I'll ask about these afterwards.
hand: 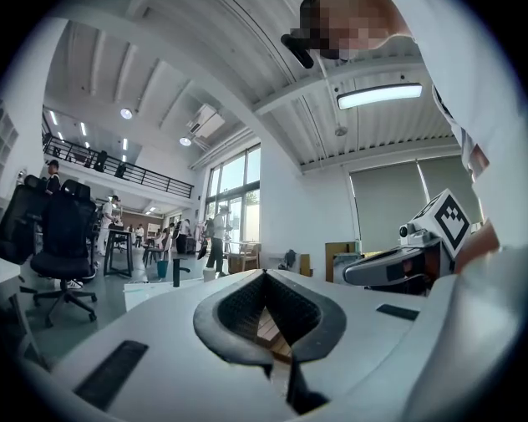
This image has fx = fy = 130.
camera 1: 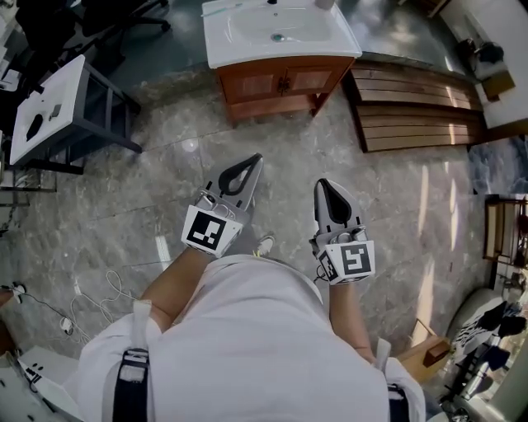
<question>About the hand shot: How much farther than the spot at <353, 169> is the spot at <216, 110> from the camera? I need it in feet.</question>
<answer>about 4.8 feet</answer>
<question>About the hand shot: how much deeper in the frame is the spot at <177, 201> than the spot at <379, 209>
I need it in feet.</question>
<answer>about 12.9 feet</answer>
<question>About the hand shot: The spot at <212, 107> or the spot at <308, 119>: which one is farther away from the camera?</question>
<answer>the spot at <212, 107></answer>
